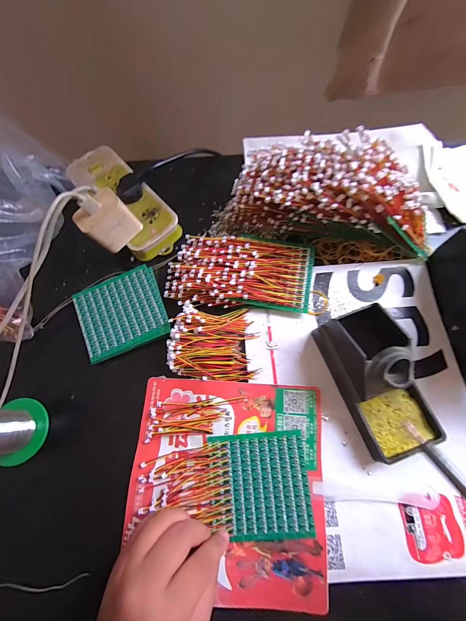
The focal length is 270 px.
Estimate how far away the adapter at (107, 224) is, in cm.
31.6
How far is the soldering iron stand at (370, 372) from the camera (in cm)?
27.3
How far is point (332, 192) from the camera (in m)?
0.282
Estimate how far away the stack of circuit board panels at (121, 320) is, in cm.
33.1
